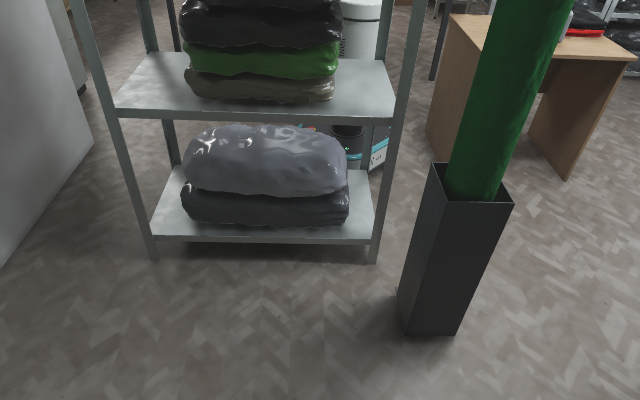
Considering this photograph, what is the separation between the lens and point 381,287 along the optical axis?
1709 millimetres

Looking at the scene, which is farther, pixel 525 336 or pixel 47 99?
pixel 47 99

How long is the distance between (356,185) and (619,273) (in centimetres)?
121.8

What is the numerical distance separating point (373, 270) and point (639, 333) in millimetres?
1035

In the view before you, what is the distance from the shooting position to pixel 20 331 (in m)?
1.481

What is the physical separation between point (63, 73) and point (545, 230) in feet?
8.250

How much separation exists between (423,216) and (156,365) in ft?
3.357

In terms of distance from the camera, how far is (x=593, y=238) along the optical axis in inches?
78.62

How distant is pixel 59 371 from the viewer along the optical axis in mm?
1377

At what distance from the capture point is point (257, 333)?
1520 mm

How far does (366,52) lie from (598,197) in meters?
1.497

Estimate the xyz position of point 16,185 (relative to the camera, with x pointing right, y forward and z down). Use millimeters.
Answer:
(-1291, 1770, -62)

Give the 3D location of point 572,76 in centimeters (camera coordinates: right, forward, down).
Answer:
(138.7, 228.7, -67.8)

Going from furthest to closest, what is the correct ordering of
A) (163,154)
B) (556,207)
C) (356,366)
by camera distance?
1. (163,154)
2. (556,207)
3. (356,366)

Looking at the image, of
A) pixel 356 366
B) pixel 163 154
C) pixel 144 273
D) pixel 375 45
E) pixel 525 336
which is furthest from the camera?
pixel 163 154

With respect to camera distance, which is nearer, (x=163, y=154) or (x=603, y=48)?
(x=603, y=48)

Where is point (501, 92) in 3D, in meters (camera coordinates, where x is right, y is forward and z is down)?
(0.416, 0.955, -0.247)

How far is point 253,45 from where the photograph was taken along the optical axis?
4.193 ft

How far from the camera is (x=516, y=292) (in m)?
1.722

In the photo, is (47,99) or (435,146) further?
(435,146)

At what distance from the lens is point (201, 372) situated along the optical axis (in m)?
1.397

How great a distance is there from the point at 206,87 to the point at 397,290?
104.4 centimetres

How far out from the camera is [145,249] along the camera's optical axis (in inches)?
71.17
